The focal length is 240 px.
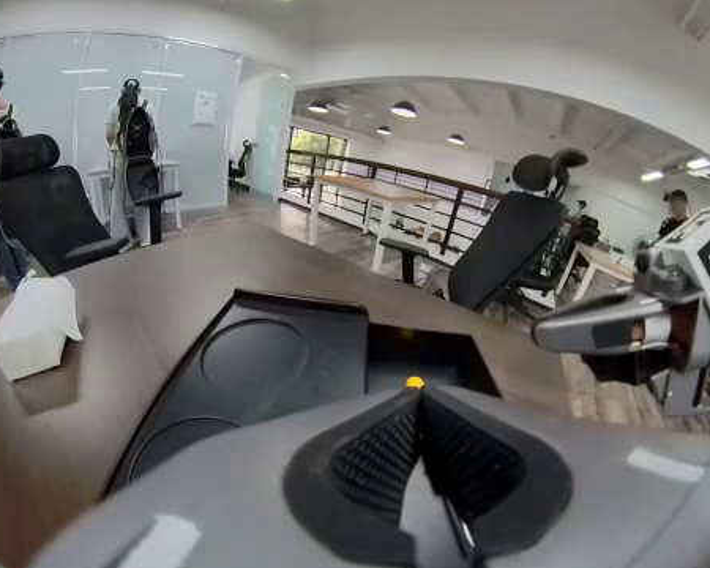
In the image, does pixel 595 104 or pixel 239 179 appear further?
pixel 239 179

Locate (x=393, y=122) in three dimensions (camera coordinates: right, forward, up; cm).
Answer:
(65.1, 420.1, 327.2)

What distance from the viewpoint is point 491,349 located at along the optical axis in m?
0.307

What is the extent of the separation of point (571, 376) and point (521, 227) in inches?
58.77

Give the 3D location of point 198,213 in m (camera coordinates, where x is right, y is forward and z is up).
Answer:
(-2.322, 3.253, 0.980)

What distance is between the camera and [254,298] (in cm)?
23.8

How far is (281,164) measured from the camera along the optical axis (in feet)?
13.555

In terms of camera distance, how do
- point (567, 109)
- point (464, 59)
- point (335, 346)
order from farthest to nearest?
point (567, 109)
point (464, 59)
point (335, 346)

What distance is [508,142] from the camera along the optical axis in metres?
3.088

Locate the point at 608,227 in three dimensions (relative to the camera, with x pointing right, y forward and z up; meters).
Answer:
(4.019, 2.440, 0.906)

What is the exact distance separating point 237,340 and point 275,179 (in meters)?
4.732

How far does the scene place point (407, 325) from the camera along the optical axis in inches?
13.62

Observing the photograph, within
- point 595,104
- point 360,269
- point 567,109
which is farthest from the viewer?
point 567,109

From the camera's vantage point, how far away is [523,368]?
10.77 inches

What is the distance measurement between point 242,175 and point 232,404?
17.220ft

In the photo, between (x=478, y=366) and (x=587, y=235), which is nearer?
(x=478, y=366)

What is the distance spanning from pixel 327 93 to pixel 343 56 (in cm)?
143.8

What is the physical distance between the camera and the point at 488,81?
1.669m

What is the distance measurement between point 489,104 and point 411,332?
4395 millimetres

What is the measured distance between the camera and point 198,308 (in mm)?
321

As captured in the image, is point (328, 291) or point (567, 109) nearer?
point (328, 291)

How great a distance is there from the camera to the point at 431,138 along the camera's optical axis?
3.882m

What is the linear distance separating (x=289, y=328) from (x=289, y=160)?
4.949m
